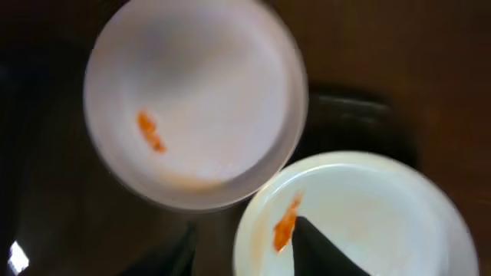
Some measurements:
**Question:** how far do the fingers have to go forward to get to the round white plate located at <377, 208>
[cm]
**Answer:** About 10.9 cm, forward only.

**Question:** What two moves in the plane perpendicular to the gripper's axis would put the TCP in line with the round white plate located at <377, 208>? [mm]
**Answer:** It's 123 mm to the right and 83 mm down.

